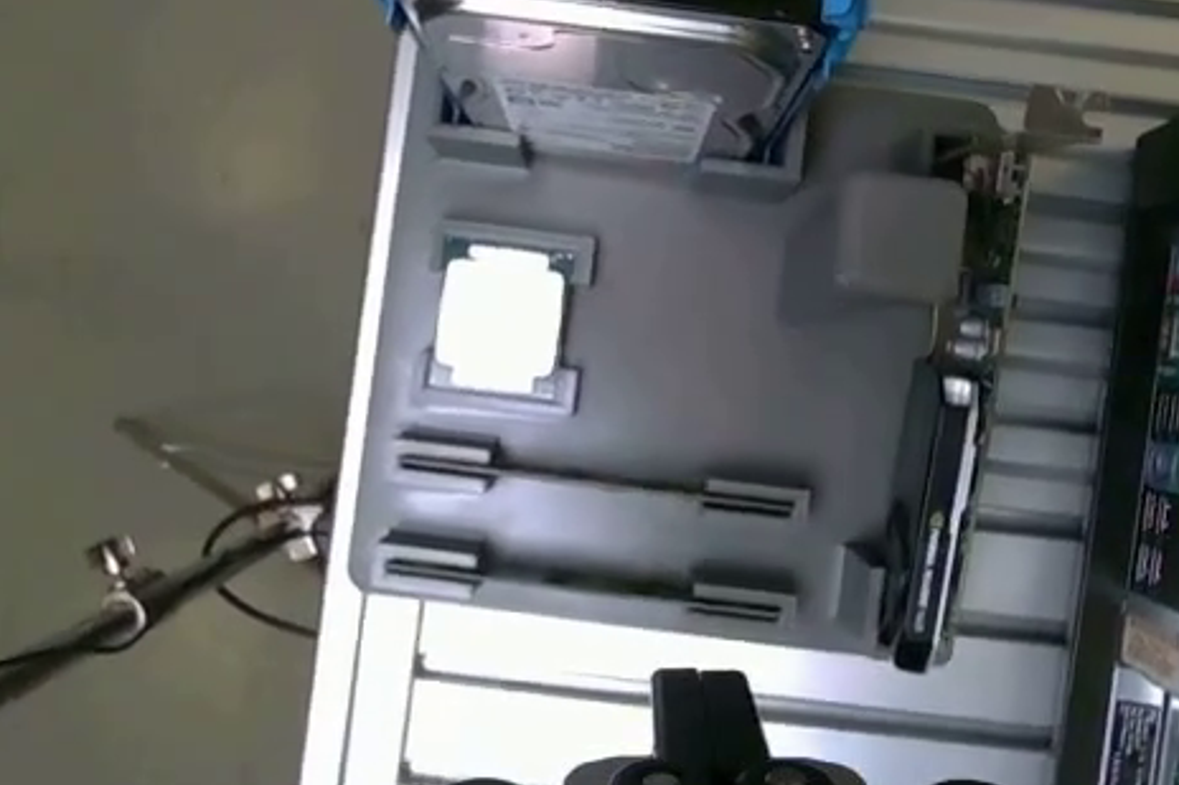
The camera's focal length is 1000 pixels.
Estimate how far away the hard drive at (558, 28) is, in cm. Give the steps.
Actual span ~ 10.8 cm
Edge pixels: (382, 1), (829, 70)
Apparent span = sqrt((829 - 382)**2 + (70 - 1)**2) = 452 px
Distance = focal length * actual span / apparent span = 1000 * 10.8 / 452 = 23.9 cm
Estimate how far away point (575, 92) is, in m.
0.28
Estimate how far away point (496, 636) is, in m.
0.37
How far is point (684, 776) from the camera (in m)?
0.11
